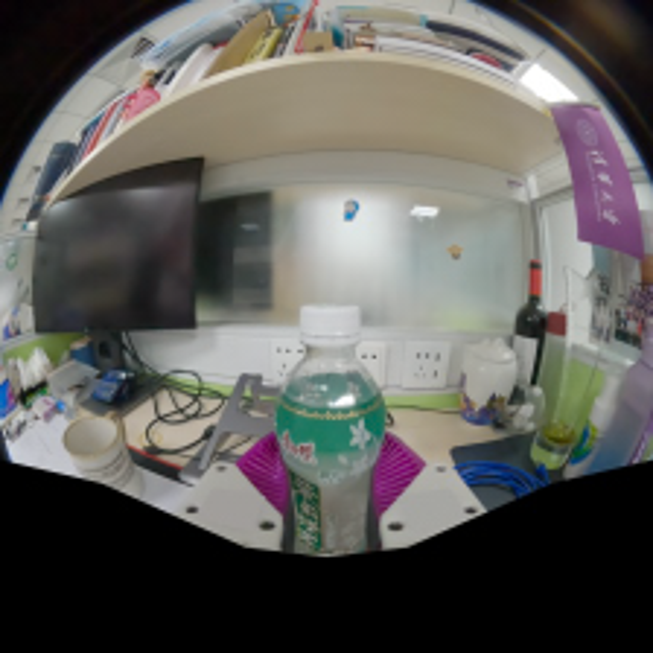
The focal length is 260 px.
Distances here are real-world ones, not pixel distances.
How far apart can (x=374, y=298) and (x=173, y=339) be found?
413mm

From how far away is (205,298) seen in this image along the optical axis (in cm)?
47.0

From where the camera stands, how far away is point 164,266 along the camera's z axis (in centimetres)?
37.3

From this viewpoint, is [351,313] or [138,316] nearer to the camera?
[351,313]

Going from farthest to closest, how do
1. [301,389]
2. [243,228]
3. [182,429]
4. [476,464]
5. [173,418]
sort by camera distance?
1. [243,228]
2. [173,418]
3. [182,429]
4. [476,464]
5. [301,389]

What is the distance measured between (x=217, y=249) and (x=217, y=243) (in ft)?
0.038

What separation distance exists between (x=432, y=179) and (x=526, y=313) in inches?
11.33

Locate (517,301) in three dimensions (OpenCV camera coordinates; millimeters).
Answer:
(385, -48, 408)

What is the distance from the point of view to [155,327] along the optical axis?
0.390 metres

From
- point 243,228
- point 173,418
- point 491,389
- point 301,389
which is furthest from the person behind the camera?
point 243,228

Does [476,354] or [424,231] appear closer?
[476,354]

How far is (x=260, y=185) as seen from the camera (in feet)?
1.357

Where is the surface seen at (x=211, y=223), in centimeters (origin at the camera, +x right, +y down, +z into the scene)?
(-23.0, -20.3, 44.0)

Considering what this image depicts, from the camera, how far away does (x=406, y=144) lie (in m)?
0.333

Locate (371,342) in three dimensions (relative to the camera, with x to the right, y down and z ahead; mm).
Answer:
(73, 28, 414)

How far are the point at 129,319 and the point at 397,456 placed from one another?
1.614ft

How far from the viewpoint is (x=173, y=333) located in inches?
18.22

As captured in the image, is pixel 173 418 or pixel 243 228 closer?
pixel 173 418

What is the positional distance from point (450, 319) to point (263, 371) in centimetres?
35.5

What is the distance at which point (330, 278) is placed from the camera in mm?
441

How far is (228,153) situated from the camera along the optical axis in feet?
1.167

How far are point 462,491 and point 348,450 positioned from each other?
5.1cm

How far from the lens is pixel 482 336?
408 millimetres
